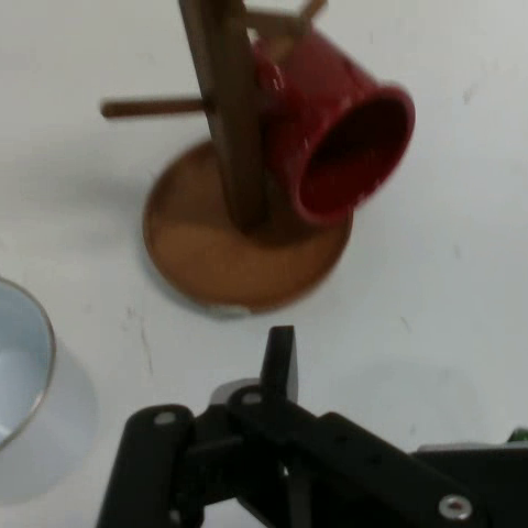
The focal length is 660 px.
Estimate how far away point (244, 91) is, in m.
0.35
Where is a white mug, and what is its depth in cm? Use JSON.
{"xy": [44, 435], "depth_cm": 35.4}
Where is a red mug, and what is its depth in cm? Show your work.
Position in the image: (354, 132)
Endpoints: (332, 43), (345, 216)
Size in the image = sqrt((345 - 332)**2 + (216 - 43)**2) = 173 px
Actual size ~ 10.9 cm
Distance from the camera = focal length * actual size / size in the image = 660 * 10.9 / 173 = 41.6 cm
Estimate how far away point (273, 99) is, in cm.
36.1
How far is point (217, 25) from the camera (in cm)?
30.2
